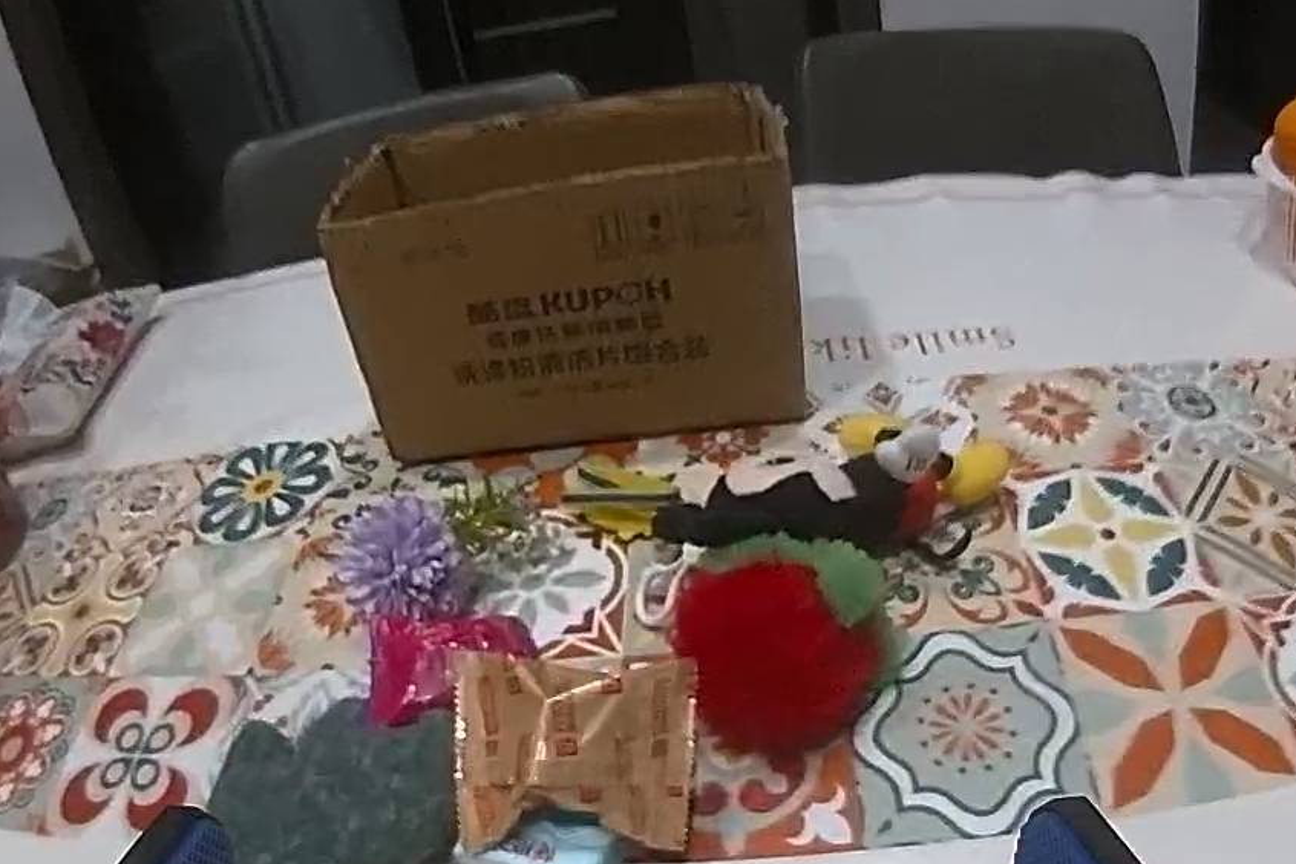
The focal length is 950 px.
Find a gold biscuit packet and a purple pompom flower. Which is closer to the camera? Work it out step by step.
Gold biscuit packet: pixel (544, 736), depth ~ 29.5 cm
Purple pompom flower: pixel (399, 562), depth ~ 40.1 cm
Compare the depths: 29.5 < 40.1
Closer: gold biscuit packet
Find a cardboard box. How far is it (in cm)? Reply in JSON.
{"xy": [578, 271], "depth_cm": 43.9}
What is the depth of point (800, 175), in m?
0.77
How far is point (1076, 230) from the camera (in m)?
0.64
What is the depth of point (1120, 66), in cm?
71.6
